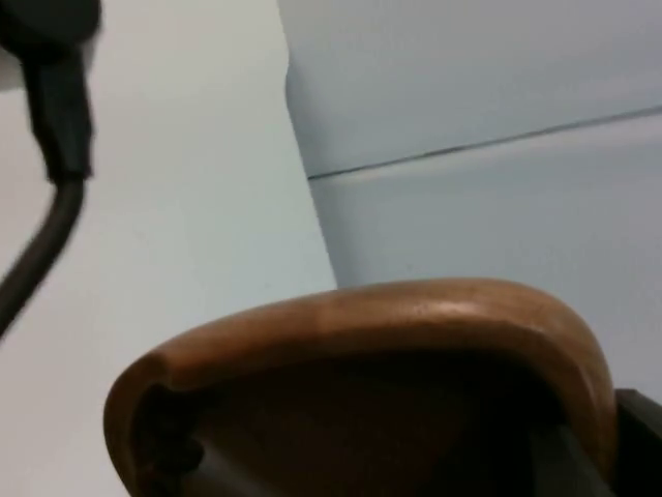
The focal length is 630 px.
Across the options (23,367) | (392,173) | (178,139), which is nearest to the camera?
(23,367)

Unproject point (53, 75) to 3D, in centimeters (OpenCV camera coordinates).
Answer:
(-5.1, -3.6, 11.8)

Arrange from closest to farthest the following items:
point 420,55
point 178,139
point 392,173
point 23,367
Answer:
1. point 23,367
2. point 178,139
3. point 420,55
4. point 392,173

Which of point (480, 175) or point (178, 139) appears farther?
point (480, 175)

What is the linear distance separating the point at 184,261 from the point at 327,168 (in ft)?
0.73

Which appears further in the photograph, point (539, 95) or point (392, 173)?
point (392, 173)

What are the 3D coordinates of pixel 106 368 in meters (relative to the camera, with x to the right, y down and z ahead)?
(-0.156, 0.071, 0.443)

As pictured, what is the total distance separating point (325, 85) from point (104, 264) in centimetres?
30.4

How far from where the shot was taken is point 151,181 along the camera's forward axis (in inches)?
19.33

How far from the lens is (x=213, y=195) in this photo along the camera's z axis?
544 mm

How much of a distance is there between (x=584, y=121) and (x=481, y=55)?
0.336 ft

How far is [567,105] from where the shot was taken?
0.52 metres

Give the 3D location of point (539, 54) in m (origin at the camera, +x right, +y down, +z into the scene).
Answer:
(0.169, -0.171, 0.513)

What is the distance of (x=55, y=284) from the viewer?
1.370ft

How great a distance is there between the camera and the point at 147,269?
1.573 ft

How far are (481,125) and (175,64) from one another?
26.7 cm

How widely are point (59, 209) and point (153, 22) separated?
0.45 metres

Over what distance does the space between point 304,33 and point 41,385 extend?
415mm

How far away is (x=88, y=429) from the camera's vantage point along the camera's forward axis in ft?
1.40

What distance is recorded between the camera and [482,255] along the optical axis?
1.972 feet

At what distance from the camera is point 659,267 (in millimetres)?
518

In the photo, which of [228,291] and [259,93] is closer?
[228,291]

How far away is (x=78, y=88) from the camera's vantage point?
121mm
